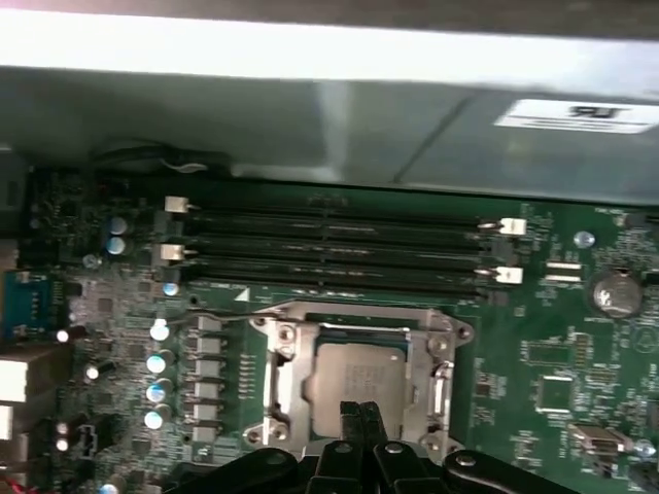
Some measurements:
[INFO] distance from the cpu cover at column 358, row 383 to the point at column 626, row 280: 5.1 in
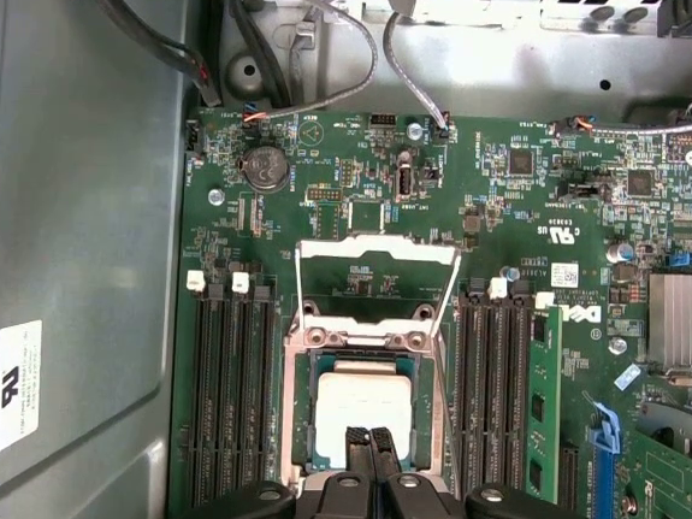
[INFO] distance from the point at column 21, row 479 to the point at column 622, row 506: 9.1 in
